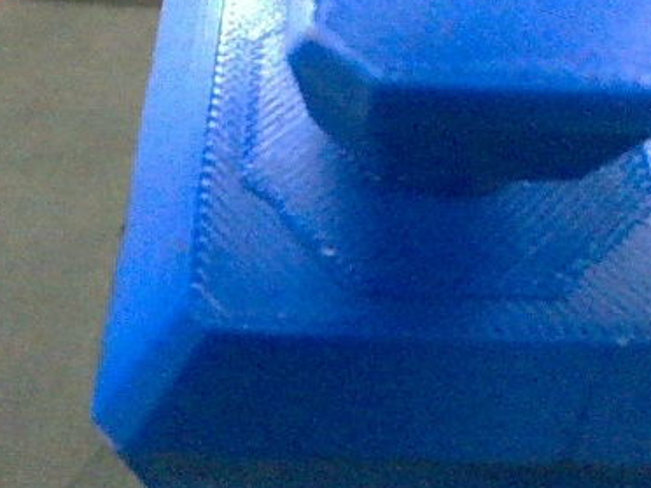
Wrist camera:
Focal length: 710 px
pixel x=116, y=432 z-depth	0.062m
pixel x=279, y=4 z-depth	0.070m
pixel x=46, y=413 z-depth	0.373m
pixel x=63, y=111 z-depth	0.709m
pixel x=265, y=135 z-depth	0.062m
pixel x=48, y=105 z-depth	0.716m
